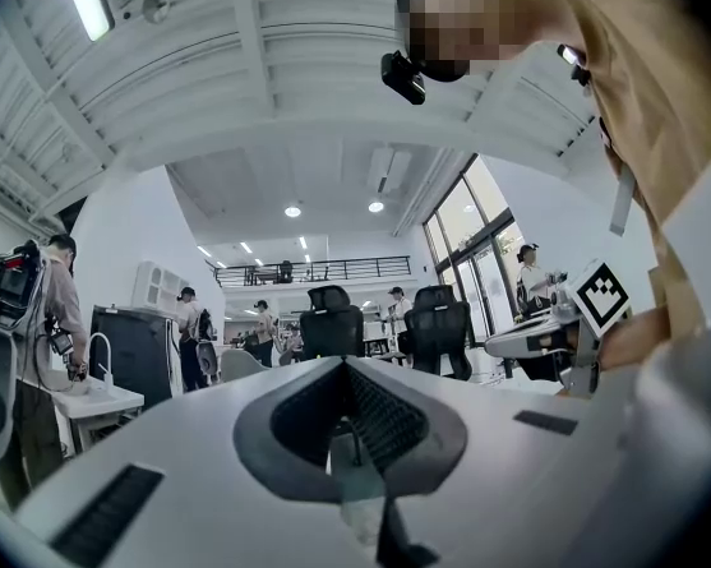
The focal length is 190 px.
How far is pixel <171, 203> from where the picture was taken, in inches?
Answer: 88.4
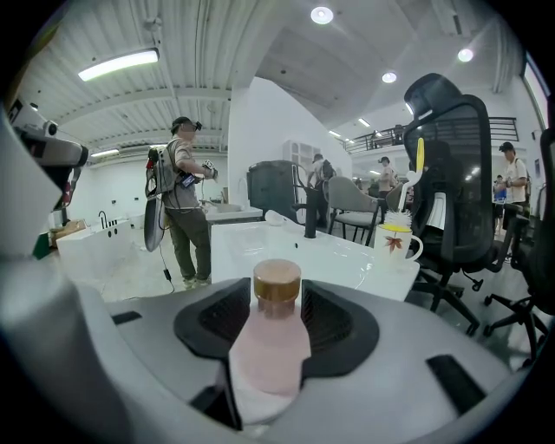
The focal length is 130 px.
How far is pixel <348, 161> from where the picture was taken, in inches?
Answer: 148.8
